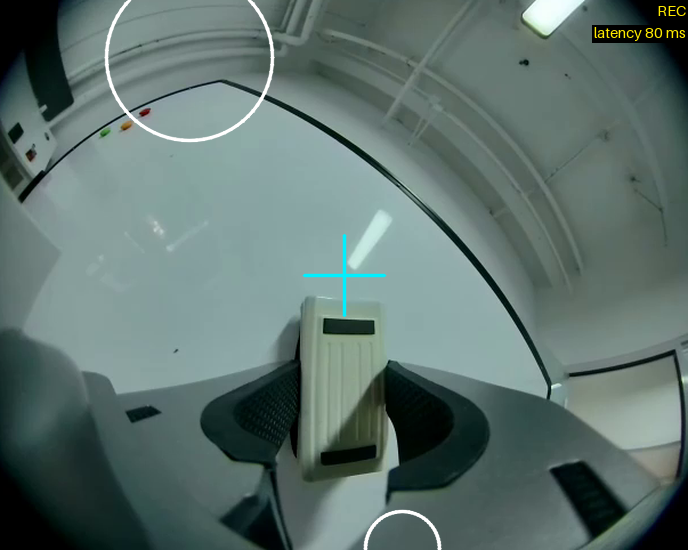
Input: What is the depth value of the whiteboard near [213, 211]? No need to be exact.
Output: The depth is 134mm.
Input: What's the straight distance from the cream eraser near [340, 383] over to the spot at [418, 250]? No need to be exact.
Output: Somewhere around 166mm.
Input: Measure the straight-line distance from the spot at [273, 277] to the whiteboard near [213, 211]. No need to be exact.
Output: About 90mm, straight-line.
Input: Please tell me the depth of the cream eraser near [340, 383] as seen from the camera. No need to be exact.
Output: I'd estimate 85mm.
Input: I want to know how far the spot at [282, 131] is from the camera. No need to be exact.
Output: It's 215mm away.
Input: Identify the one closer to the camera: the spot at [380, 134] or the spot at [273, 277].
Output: the spot at [273, 277]
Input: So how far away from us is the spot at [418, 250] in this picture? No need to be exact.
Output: The depth is 193mm.
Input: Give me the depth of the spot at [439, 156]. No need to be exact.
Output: That's 1384mm.
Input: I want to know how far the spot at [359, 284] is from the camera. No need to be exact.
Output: Approximately 151mm.
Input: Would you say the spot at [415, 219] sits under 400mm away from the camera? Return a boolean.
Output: true
